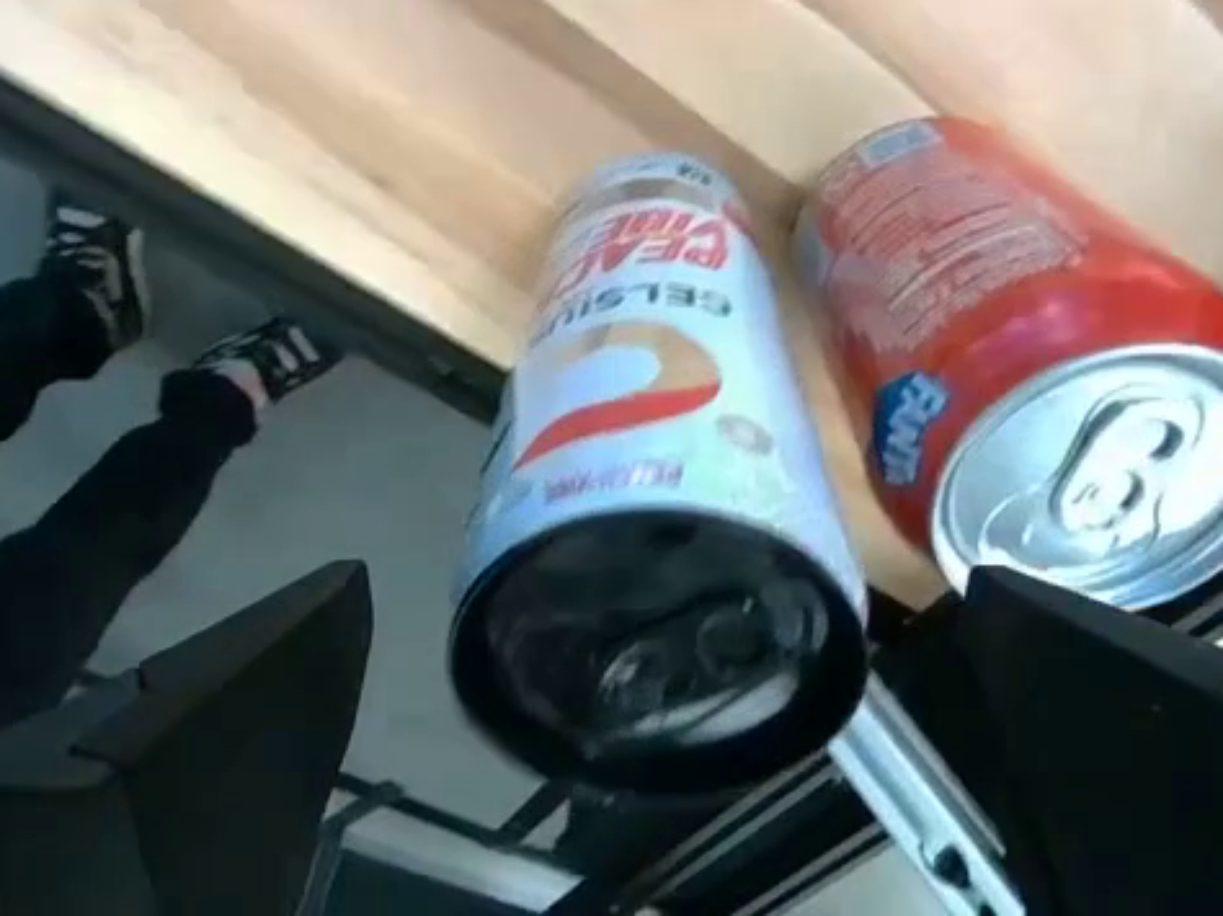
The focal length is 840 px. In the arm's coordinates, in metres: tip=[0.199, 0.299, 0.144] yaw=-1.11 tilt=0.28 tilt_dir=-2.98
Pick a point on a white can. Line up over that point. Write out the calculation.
White can: pixel (656, 504)
Where the gripper would land: (691, 589)
Error right in the picture: about -0.005 m
Error up in the picture: about 0.016 m
Picture right, in the arm's axes = (cos(yaw), sin(yaw)) = (cos(-1.11), sin(-1.11)) = (0.445, -0.896)
Picture up, in the arm's axes = (-sin(yaw), cos(yaw)) = (0.896, 0.445)
Move = error right * picture right + error up * picture up = -0.005 * (0.445, -0.896) + 0.016 * (0.896, 0.445) = (0.012, 0.012) m
Target = tip + move = (0.199, 0.299) + (0.012, 0.012) = (0.211, 0.311) m
Distance to move = sqrt(0.012^2 + 0.012^2) = 0.017 m
Lined up before moving (within 0.02 m)? 0.017 < 0.02, so yes
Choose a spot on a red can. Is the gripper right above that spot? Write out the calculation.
Red can: pixel (1035, 375)
Where the gripper would land: (691, 589)
Error right in the picture: about 0.050 m
Error up in the picture: about 0.015 m
Picture right, in the arm's axes = (cos(yaw), sin(yaw)) = (cos(-1.11), sin(-1.11)) = (0.445, -0.896)
Picture up, in the arm's axes = (-sin(yaw), cos(yaw)) = (0.896, 0.445)
Move = error right * picture right + error up * picture up = 0.050 * (0.445, -0.896) + 0.015 * (0.896, 0.445) = (0.036, -0.038) m
Target = tip + move = (0.199, 0.299) + (0.036, -0.038) = (0.235, 0.261) m
Distance to move = sqrt(0.036^2 + (-0.038)^2) = 0.052 m
Lined up (within 0.02 m)? 0.052 >= 0.02, so no
